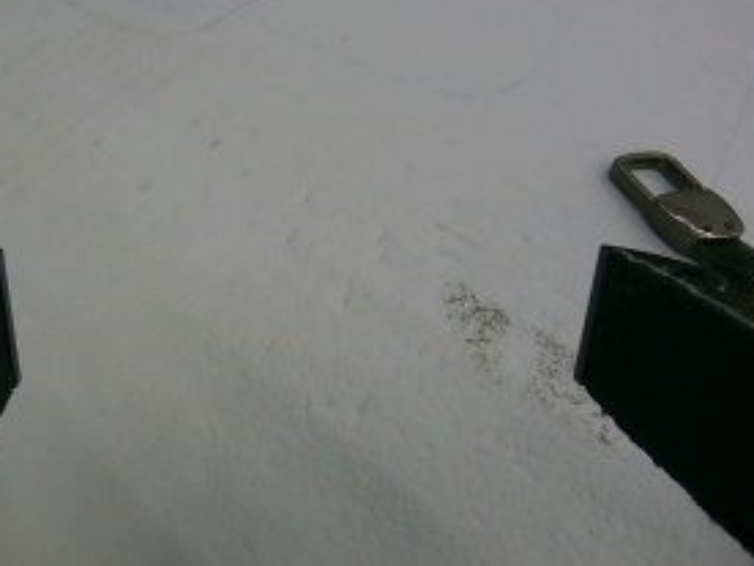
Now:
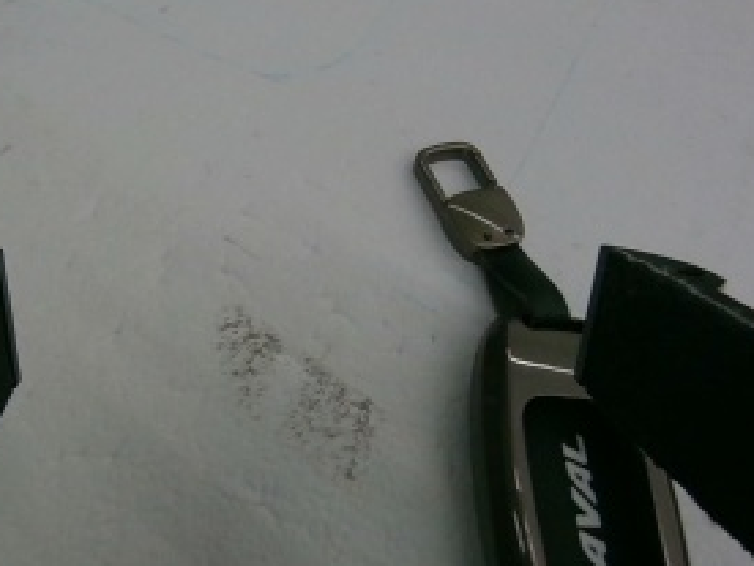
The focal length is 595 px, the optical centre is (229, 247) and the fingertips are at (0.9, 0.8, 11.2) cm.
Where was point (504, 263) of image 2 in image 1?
[726, 253]
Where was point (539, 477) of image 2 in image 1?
out of view
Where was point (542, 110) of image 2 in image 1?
[727, 130]
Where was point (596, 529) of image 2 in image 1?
out of view
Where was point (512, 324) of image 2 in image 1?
out of view
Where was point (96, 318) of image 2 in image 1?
[324, 287]
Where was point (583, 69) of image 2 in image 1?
out of view
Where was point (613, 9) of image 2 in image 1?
out of view
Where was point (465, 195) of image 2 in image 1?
[671, 195]
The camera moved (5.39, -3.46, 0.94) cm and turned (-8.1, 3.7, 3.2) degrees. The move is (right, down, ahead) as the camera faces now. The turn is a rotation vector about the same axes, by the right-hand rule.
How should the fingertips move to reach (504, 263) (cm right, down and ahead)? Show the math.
Same point in image 1: (726, 253)
Lens distortion: small
With the camera's turn undone = (726, 253) rotated by (8.1, -3.7, -3.2) degrees = (666, 144)
Parallax in x = 666 - 504 = 162 px
Pixels from centre = 666 - 229 = 437 px
Depth = (focal length * move right - pixels from centre * move ahead) / parallax = (595 * 5.39 - 437 * 0.94) / 162 = (3207.05 - 410.78) / 162 = 2796.27 / 162 = 17.3 cm
Right of the camera = (x - centre x) * depth / focal length = (504 - 229) * 17.3 / 595 = 8.0 cm
Down from the camera = (y - centre y) * depth / focal length = (263 - 247) * 17.3 / 595 = 0.5 cm
Offset = (right, down, depth) - fingertips = (8.0, 0.5, 17.3) - (0.9, 0.8, 11.2) = (7.1, -0.3, 6.1) cm
If I closed now, would that point be between the fingertips? no
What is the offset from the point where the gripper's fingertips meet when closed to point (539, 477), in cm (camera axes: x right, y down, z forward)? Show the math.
Same point in image 1: out of view, so can't triangulate
Depth ≈ 12.7 cm
Right of the camera = (x - centre x) * depth / focal length = (539 - 229) * 12.7 / 595 = 6.6 cm
Down from the camera = (y - centre y) * depth / focal length = (477 - 247) * 12.7 / 595 = 4.9 cm
Offset = (right, down, depth) - fingertips = (6.6, 4.9, 12.7) - (0.9, 0.8, 11.2) = (5.7, 4.1, 1.5) cm
If I closed now, would that point be between the fingertips? no
